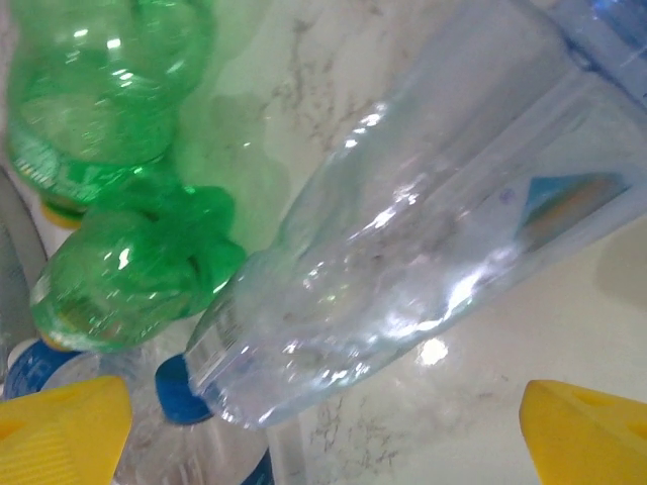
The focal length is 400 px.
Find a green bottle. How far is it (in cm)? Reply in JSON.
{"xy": [149, 257], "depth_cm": 14.2}
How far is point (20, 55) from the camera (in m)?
0.13
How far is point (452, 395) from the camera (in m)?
0.14
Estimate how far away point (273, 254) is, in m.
0.11
